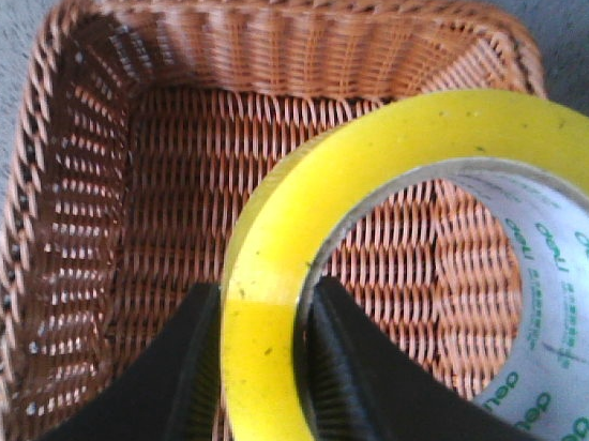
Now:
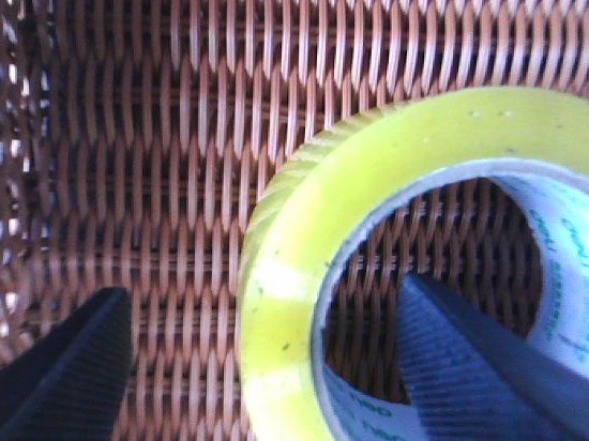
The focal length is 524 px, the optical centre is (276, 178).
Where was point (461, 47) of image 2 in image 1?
hidden
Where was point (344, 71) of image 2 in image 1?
hidden
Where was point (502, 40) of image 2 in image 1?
hidden
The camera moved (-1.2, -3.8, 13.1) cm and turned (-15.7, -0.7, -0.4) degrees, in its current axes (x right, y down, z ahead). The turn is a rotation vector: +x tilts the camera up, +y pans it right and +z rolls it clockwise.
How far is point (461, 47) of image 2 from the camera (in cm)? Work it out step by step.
Match in image 1: hidden, so can't triangulate
Depth by eye ~ 16.6 cm
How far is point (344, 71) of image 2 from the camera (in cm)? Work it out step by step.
Match in image 1: hidden, so can't triangulate
Depth by eye ~ 16.5 cm
